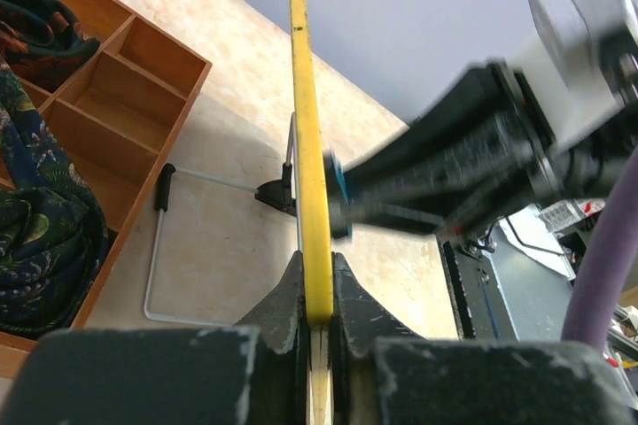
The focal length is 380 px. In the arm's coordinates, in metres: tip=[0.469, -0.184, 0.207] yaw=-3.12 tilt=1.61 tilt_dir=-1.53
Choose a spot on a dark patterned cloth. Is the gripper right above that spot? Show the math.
Dark patterned cloth: at (21, 235)
Spot straight below the gripper: (175, 392)
Error right in the image ≈ -0.114 m
Error up in the image ≈ 0.038 m
Image right, in the arm's axes = (cos(yaw), sin(yaw)) = (cos(-3.12), sin(-3.12)) = (-1.000, -0.022)
Image up, in the arm's axes = (-sin(yaw), cos(yaw)) = (0.022, -1.000)
Move = error right * image right + error up * image up = -0.114 * (-1.000, -0.022) + 0.038 * (0.022, -1.000) = (0.115, -0.035) m
Goal = tip + move = (0.469, -0.184) + (0.115, -0.035) = (0.584, -0.219) m
Length of the move = sqrt(0.115^2 + (-0.035)^2) = 0.120 m
Lined up (within 0.02 m)? 0.120 >= 0.02, so no
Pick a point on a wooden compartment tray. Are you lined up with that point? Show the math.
Wooden compartment tray: at (115, 111)
Spot straight below the gripper: (175, 392)
Error right in the image ≈ -0.121 m
Error up in the image ≈ 0.228 m
Image right, in the arm's axes = (cos(yaw), sin(yaw)) = (cos(-3.12), sin(-3.12)) = (-1.000, -0.022)
Image up, in the arm's axes = (-sin(yaw), cos(yaw)) = (0.022, -1.000)
Move = error right * image right + error up * image up = -0.121 * (-1.000, -0.022) + 0.228 * (0.022, -1.000) = (0.126, -0.225) m
Goal = tip + move = (0.469, -0.184) + (0.126, -0.225) = (0.595, -0.409) m
Length of the move = sqrt(0.126^2 + (-0.225)^2) = 0.258 m
Lined up (within 0.02 m)? 0.258 >= 0.02, so no
